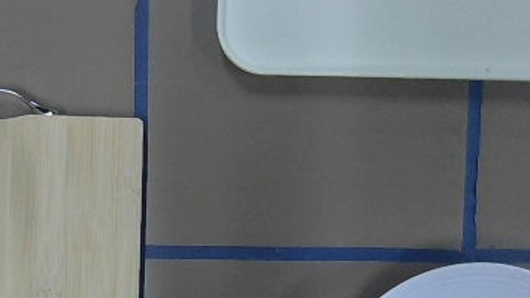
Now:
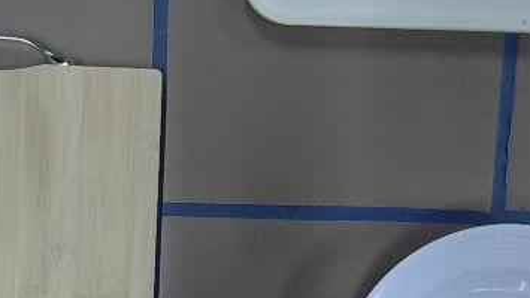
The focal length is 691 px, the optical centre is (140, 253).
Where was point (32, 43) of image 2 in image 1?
[17, 94]
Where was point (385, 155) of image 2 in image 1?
[359, 198]
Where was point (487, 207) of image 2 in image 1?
[458, 246]
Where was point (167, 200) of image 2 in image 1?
[150, 243]
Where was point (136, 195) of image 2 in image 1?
[119, 239]
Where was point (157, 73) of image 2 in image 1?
[138, 122]
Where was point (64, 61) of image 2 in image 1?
[49, 111]
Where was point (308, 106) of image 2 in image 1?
[283, 152]
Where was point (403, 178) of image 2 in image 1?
[377, 219]
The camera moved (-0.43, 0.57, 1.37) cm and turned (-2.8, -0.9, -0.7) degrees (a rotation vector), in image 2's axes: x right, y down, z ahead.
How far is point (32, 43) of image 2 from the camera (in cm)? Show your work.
Match in image 1: (17, 94)
Lens distortion: small
With the camera's turn undone = (17, 94) rotated by (2.8, 0.9, 0.7) degrees = (29, 57)
Parallax in y = 57 - 43 = 14 px
Pixels from centre = 57 - 253 = -196 px
Depth = (focal length × move down - pixels from centre × move ahead) / parallax = (691 × 0.57 - (-196) × 1.37) / 14 = (393.87 - (-268.52)) / 14 = 662.39 / 14 = 47.3 cm
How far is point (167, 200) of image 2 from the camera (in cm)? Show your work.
Match in image 1: (150, 243)
Lens distortion: small
With the camera's turn undone = (150, 243) rotated by (2.8, 0.9, 0.7) degrees = (161, 209)
Parallax in y = 209 - 200 = 9 px, too small to triangulate
Depth ≈ 48.5 cm
